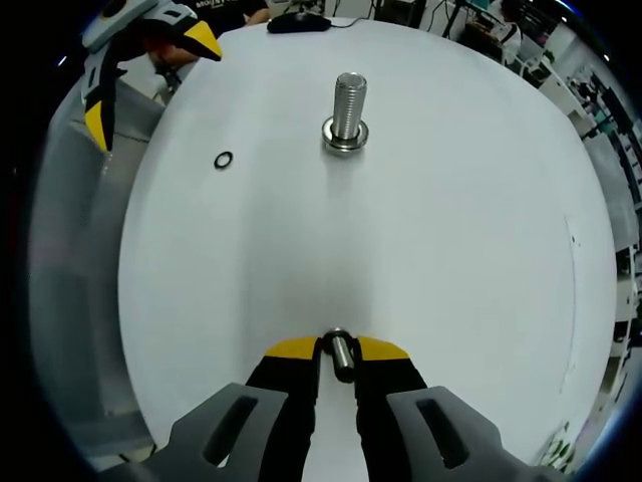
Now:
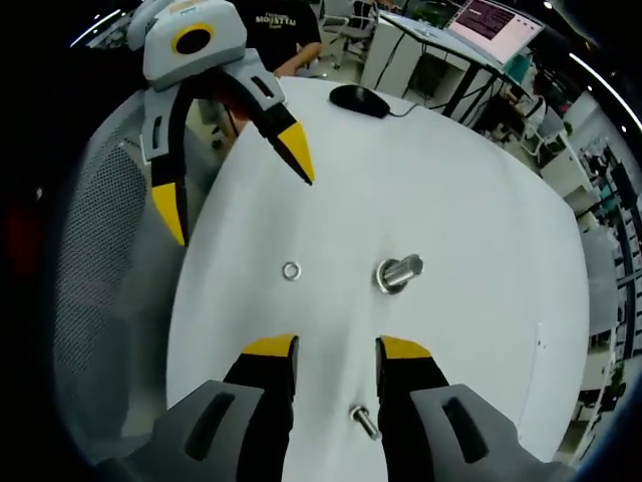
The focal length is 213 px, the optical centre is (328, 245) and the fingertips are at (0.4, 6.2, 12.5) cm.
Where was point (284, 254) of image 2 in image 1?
[218, 148]
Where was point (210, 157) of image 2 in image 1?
[156, 106]
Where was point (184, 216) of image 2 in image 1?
[109, 127]
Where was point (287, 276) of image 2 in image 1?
[220, 165]
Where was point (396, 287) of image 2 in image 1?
[353, 144]
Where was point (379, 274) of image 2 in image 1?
[328, 133]
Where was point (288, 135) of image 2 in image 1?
[194, 30]
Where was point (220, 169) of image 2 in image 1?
[164, 111]
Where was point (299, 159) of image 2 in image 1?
[206, 44]
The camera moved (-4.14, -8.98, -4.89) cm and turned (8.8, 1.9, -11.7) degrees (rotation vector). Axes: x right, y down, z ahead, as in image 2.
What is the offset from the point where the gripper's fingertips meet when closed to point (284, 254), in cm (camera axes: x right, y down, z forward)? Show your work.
Same point in image 1: (218, 148)
Lens distortion: too large to triangulate
Estimated depth ≈ 22.0 cm
Right of the camera = (x - centre x) · depth / focal length = (284 - 328) · 22.0 / 213 = -4.5 cm
Down from the camera = (y - centre y) · depth / focal length = (254 - 245) · 22.0 / 213 = 0.9 cm
From the fingertips = (right, down, depth) - fingertips = (-4.5, 0.9, 22.0) - (0.4, 6.2, 12.5) = (-4.9, -5.3, 9.5) cm
If I closed now, would that point be between the fingertips? no
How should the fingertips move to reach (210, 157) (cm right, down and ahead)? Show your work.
Same point in image 1: (156, 106)
Lens distortion: too large to triangulate
Estimated depth ≈ 23.5 cm
Right of the camera ≈ -15.8 cm
Down from the camera ≈ -11.8 cm
From the fingertips = (right, down, depth) - fingertips = (-15.8, -11.8, 23.5) - (0.4, 6.2, 12.5) = (-16.2, -18.0, 11.0) cm
If I closed now, would that point be between the fingertips? no
